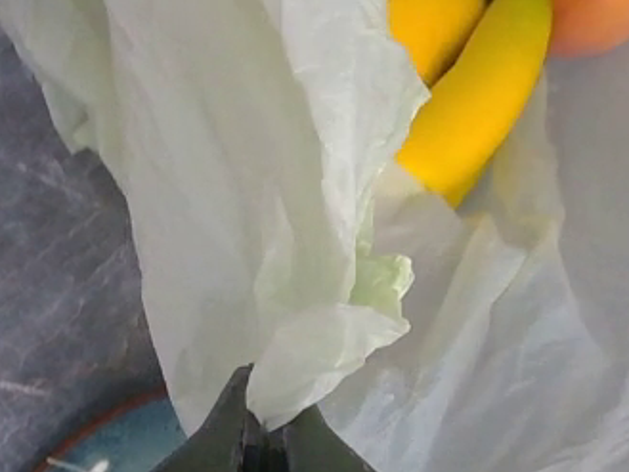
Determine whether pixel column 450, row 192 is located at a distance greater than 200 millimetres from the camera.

Yes

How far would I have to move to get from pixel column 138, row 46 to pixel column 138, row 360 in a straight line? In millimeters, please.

Roughly 159 millimetres

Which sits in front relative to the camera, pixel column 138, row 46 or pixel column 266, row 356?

Pixel column 266, row 356

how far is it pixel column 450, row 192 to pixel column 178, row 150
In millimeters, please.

Roughly 155 millimetres

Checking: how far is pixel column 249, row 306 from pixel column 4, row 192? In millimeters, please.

Roughly 171 millimetres

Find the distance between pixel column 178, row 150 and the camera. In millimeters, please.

Roughly 172 millimetres

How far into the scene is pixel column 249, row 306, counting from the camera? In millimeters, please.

Roughly 160 millimetres

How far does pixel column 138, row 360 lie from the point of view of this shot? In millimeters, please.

Roughly 301 millimetres

